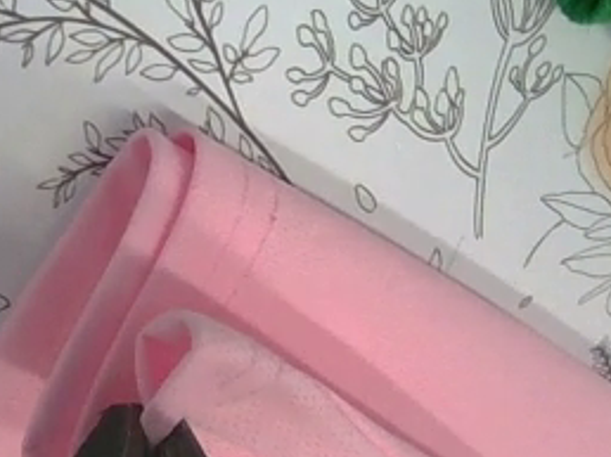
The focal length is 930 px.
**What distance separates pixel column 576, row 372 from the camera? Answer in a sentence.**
Pixel column 576, row 372 lies at roughly 21.5 centimeters from the camera.

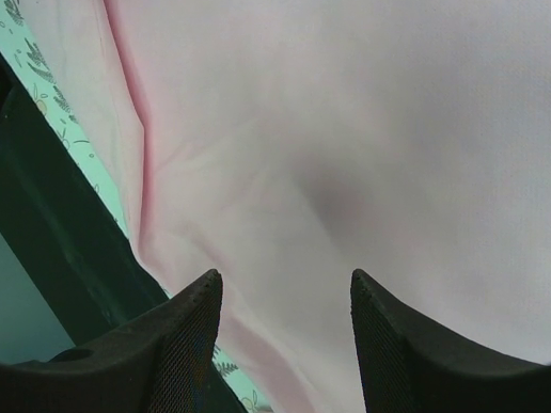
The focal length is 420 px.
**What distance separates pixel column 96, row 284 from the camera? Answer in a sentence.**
Pixel column 96, row 284 lies at roughly 30.3 centimeters from the camera.

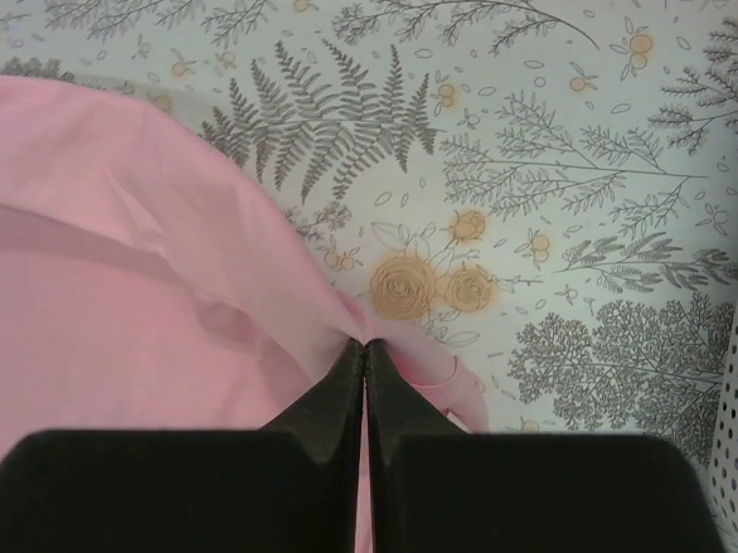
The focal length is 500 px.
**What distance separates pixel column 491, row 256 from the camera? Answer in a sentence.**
Pixel column 491, row 256 lies at roughly 30.5 centimeters from the camera.

